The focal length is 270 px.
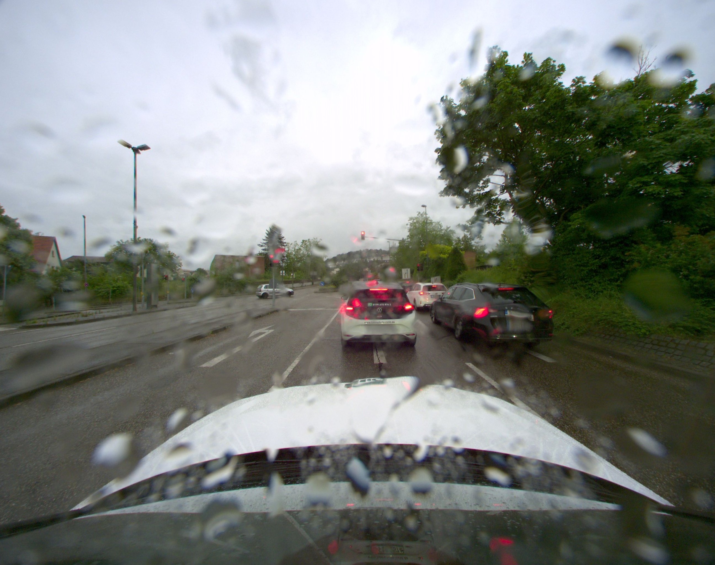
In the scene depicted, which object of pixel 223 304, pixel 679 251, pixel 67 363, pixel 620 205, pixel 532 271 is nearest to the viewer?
pixel 67 363

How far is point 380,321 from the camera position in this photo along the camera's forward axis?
582 cm

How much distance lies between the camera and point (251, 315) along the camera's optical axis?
38.2 ft

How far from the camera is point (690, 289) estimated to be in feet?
20.6

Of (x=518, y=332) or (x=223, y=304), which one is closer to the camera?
(x=518, y=332)

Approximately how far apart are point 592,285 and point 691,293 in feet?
7.81

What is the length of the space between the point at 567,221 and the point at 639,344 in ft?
16.0

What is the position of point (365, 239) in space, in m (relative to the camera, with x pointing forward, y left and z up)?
(29.38, -0.28, 4.46)

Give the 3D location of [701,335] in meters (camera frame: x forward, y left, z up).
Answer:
(5.12, -6.47, -1.03)

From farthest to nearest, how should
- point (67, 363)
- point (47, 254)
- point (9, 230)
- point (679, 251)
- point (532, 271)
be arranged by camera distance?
1. point (47, 254)
2. point (9, 230)
3. point (532, 271)
4. point (679, 251)
5. point (67, 363)

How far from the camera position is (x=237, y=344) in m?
6.67

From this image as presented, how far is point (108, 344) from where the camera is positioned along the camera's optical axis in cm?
718

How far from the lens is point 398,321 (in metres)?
5.83

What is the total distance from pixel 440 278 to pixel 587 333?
20.6 meters

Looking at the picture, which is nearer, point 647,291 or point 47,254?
point 647,291

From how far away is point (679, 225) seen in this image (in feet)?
23.0

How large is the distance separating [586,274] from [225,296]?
129ft

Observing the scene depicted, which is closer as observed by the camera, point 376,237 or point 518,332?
point 518,332

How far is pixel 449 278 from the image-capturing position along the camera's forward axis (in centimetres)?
2579

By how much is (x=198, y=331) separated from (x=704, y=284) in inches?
502

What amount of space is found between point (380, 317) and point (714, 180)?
441 inches

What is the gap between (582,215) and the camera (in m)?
8.46

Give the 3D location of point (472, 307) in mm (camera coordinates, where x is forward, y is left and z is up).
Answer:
(5890, -2426, -581)
